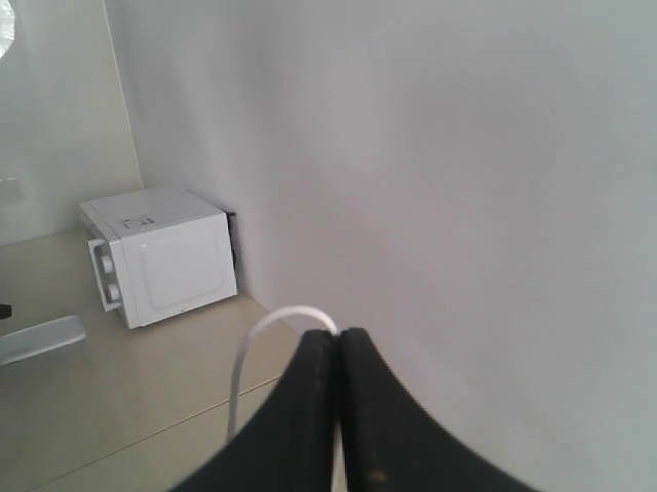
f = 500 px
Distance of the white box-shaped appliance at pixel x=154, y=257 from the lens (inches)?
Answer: 49.8 in
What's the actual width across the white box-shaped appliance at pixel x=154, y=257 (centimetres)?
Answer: 35.1 cm
